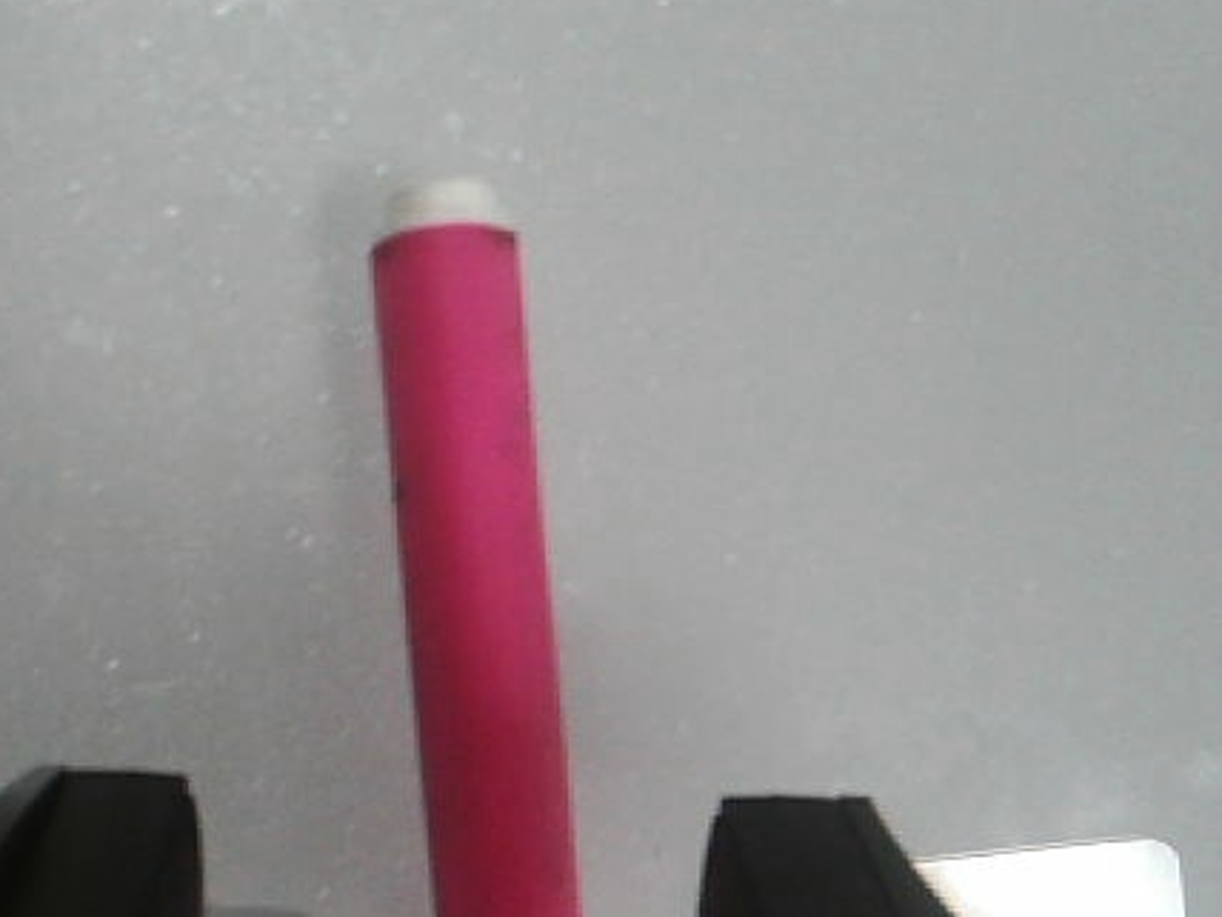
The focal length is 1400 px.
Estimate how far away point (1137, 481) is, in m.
0.156
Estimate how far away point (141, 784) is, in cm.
10.8
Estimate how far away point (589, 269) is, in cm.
15.5
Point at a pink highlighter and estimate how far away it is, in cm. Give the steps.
Pixel: (446, 264)
Endpoints: (421, 753), (563, 739)
Size in pixels = √((563 − 421)² + (753 − 739)²) = 143 px
Physical size ≈ 1.5 cm
Depth = focal length × physical size ÷ size in pixels = 1400 × 1.5 ÷ 143 = 14.7 cm
